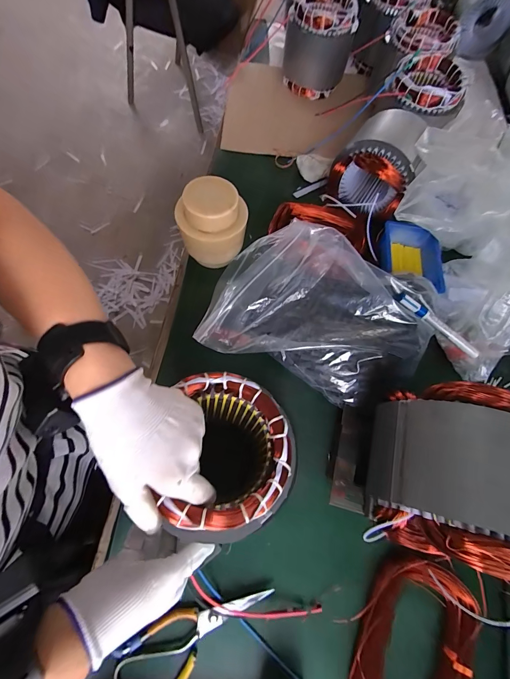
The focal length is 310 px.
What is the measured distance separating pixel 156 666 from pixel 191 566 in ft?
0.59

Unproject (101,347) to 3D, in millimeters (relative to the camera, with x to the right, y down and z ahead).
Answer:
(-121, 6, 243)

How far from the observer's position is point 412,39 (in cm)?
67.5

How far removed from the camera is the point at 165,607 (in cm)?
26.6

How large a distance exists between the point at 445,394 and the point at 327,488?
22.2 cm

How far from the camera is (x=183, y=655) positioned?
13.84 inches

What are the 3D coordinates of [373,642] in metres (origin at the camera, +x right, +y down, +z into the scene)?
(0.135, 0.348, 0.352)

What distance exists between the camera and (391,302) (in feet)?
1.37

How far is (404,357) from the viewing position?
41.8cm

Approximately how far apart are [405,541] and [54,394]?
1.293 feet

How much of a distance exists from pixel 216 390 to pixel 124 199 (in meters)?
1.80

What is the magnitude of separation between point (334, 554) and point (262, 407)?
0.25 metres

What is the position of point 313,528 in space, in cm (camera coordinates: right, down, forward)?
(8.0, 25.7, 41.7)

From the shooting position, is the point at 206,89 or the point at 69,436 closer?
the point at 69,436

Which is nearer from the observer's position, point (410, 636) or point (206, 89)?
point (410, 636)

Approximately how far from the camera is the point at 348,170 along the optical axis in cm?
57.3

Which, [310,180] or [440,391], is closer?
[440,391]

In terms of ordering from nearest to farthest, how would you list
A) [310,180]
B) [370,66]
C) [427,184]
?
[427,184]
[310,180]
[370,66]

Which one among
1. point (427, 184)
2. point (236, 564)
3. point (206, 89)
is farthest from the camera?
point (206, 89)

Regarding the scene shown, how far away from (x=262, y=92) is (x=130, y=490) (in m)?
0.99

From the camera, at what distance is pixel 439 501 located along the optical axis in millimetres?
289

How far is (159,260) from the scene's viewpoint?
155.8cm

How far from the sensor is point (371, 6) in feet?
2.55
